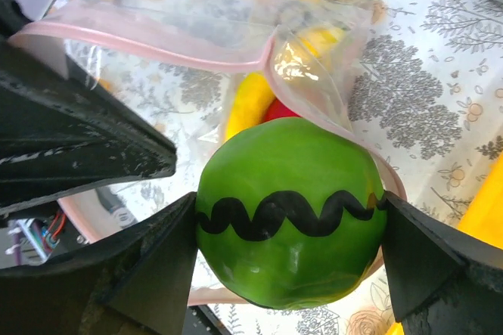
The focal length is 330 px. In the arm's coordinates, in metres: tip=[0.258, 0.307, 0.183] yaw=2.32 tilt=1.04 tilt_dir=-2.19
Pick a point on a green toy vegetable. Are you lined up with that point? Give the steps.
Green toy vegetable: at (291, 192)
Going straight down, the gripper lands at: (289, 198)
Gap right in the image ≈ 0.015 m
Gap up in the image ≈ 0.002 m
Image right, in the arm's axes = (cos(yaw), sin(yaw)) = (cos(2.32), sin(2.32)) = (-0.681, 0.732)
Image up, in the arm's axes = (-sin(yaw), cos(yaw)) = (-0.732, -0.681)
Move = gap right × image right + gap up × image up = 0.015 × (-0.681, 0.732) + 0.002 × (-0.732, -0.681) = (-0.012, 0.010) m
New position = tip + move = (0.258, 0.307) + (-0.012, 0.010) = (0.246, 0.317) m
Length of the move = √((-0.012)² + 0.010²) = 0.016 m
Lined up (within 0.02 m)? 0.016 < 0.02, so yes
